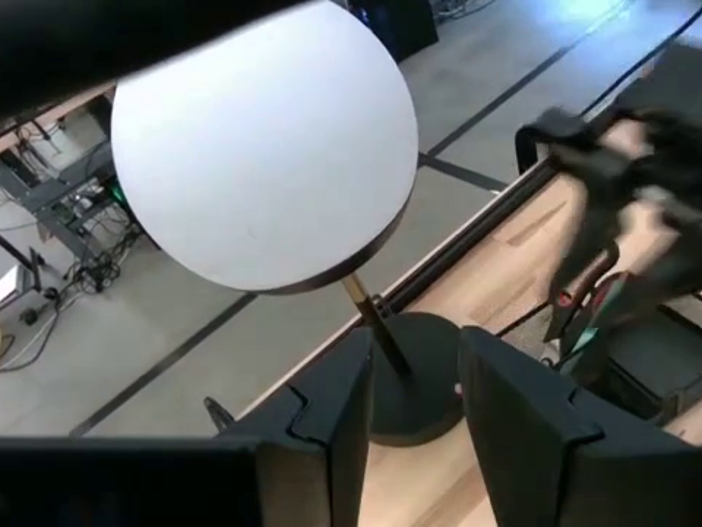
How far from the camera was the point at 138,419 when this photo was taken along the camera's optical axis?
6.350 feet

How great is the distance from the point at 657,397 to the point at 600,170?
23.5 cm

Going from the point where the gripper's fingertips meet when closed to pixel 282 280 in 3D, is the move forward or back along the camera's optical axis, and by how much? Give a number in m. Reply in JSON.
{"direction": "forward", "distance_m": 0.190}

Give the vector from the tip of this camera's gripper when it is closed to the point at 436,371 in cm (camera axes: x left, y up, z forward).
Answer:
(-7.2, -9.1, 37.5)

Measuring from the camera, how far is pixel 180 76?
0.287 metres

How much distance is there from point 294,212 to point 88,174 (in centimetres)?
278.4

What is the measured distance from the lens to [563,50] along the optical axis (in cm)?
278.4

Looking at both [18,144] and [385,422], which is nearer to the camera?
[385,422]

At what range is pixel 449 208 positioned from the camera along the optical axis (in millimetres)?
2148

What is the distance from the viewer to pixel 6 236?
10.388 ft

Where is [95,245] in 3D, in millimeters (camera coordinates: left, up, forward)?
(1557, 111, 2970)

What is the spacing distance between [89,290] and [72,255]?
1.614 feet

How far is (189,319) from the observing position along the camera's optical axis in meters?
2.281

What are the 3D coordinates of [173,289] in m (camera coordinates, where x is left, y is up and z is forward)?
(0.923, -0.134, 2.515)

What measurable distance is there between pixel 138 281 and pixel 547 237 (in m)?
2.557

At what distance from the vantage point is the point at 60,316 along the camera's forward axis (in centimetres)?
273.5

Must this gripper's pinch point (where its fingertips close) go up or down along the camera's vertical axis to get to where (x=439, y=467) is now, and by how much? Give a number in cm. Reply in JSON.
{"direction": "down", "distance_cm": 17.2}

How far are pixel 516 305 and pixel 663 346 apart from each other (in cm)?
15.4

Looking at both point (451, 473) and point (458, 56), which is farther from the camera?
point (458, 56)

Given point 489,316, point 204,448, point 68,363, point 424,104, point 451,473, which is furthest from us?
point 424,104

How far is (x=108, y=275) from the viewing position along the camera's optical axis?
2.845 m

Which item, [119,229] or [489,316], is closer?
[489,316]

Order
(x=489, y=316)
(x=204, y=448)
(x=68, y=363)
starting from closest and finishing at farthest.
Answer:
(x=204, y=448)
(x=489, y=316)
(x=68, y=363)

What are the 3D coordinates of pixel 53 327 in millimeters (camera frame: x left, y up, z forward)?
(1641, -352, 2684)

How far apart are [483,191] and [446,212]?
20.2 centimetres

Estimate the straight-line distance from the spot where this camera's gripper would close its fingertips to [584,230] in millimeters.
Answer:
197

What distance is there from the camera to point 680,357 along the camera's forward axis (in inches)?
15.98
